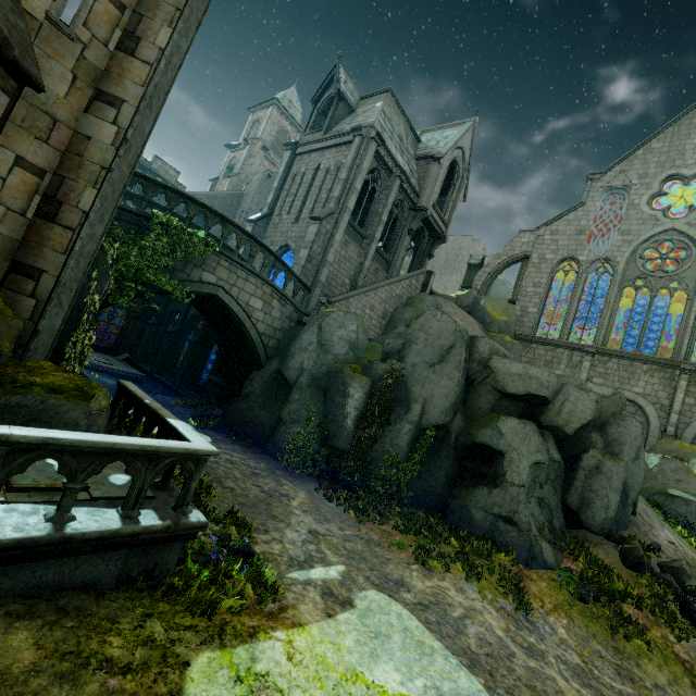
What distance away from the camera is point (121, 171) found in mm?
6898

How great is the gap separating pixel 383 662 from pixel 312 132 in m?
27.9

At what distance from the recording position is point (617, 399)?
1430 centimetres

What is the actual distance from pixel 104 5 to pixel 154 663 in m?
10.5

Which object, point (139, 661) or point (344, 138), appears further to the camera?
point (344, 138)

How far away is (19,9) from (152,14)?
7.84 ft

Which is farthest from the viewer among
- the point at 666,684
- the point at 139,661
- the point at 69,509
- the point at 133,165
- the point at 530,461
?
the point at 530,461

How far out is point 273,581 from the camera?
18.9ft

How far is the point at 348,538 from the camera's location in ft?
31.2

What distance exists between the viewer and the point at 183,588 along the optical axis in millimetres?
4602

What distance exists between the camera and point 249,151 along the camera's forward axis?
39844mm

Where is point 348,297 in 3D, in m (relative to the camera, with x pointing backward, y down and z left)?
(-19.11, -2.78, -0.03)

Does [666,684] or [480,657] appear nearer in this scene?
[480,657]

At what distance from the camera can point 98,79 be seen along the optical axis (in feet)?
22.2

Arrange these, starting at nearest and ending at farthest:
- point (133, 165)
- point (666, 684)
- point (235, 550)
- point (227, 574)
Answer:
point (227, 574) < point (235, 550) < point (133, 165) < point (666, 684)

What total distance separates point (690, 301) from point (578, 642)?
2377 cm

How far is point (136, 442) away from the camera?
13.7 feet

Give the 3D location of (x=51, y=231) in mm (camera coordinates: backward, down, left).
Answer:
(-6480, -2177, 5519)

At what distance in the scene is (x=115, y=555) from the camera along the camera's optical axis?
416 cm

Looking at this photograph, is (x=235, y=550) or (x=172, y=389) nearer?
(x=235, y=550)

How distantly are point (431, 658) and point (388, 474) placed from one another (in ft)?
25.1

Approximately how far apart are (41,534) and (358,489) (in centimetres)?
1012

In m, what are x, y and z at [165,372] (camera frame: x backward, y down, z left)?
(-22.05, 1.55, 11.54)
